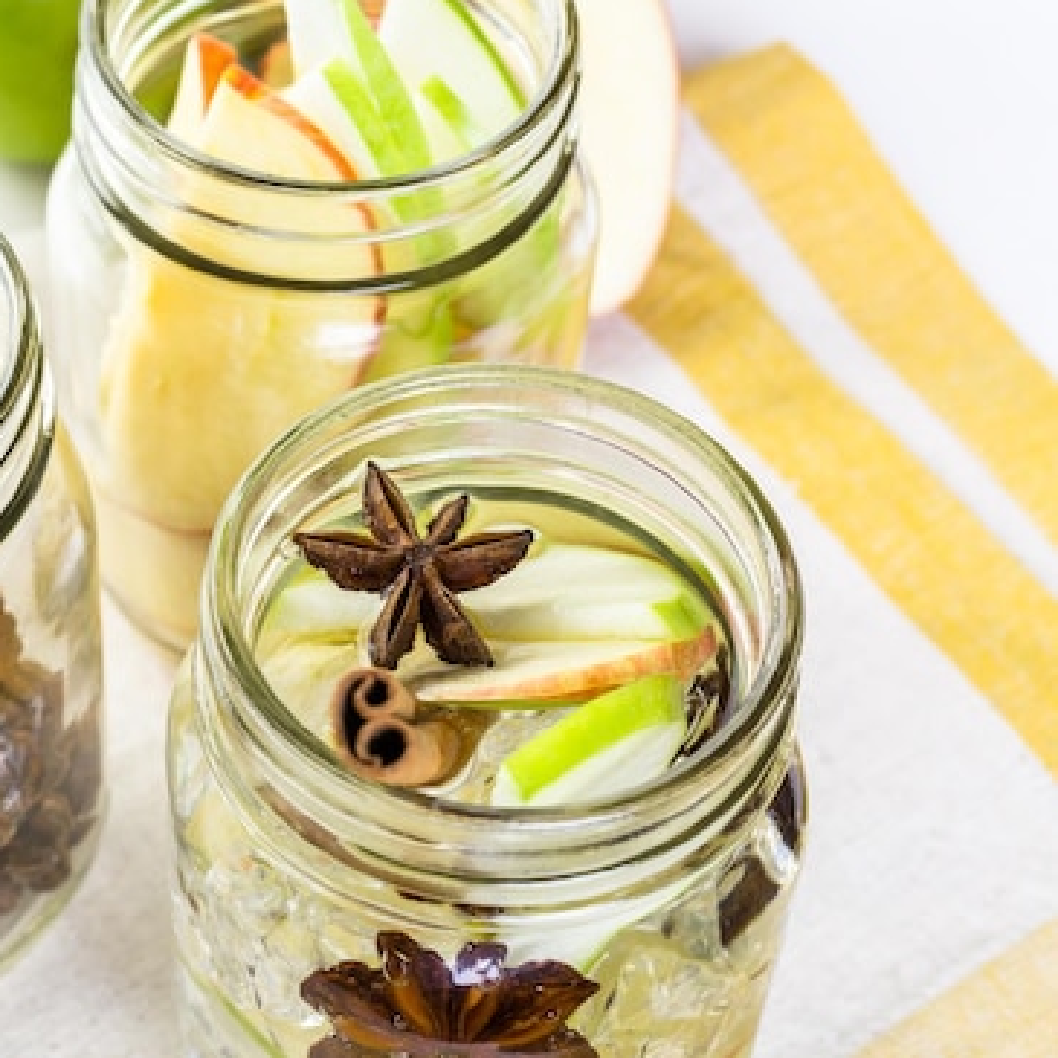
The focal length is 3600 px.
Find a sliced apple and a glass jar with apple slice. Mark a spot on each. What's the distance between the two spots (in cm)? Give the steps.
Sliced apple: at (230, 331), depth ~ 51.1 cm
Glass jar with apple slice: at (300, 184), depth ~ 48.4 cm
Offset across the image ~ 2.1 cm
Depth offset = 51.1 - 48.4 = 2.7 cm
Distance = sqrt(offset across the image**2 + depth offset**2) = sqrt(2.1**2 + 2.7**2) = 3.4 cm
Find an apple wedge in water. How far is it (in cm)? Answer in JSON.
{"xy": [578, 627], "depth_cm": 46.0}
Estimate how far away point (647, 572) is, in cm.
46.5
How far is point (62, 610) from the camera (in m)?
0.50
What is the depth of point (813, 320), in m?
0.60
